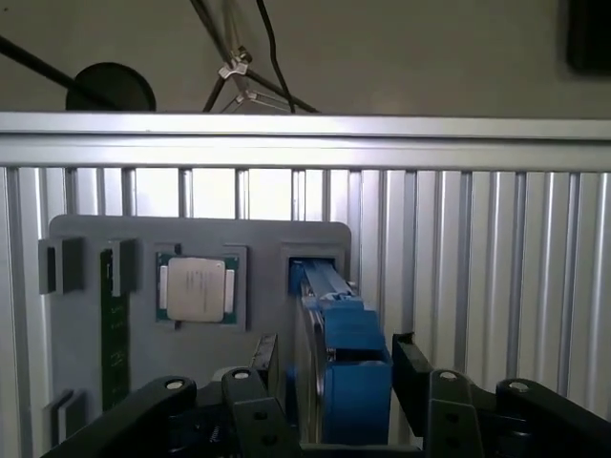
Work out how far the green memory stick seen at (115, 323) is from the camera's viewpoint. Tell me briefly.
Around 0.243 metres.
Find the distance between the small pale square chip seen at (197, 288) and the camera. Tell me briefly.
Looks like 0.245 metres.
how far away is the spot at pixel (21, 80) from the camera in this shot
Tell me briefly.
Depth: 1.072 metres.
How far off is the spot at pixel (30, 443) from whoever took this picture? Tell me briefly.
Its depth is about 0.271 metres.
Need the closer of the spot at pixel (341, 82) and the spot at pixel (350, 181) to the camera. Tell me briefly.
The spot at pixel (350, 181) is closest.
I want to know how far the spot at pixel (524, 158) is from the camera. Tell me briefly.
Depth: 0.269 metres.
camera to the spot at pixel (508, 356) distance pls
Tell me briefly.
It's roughly 0.277 metres from the lens.
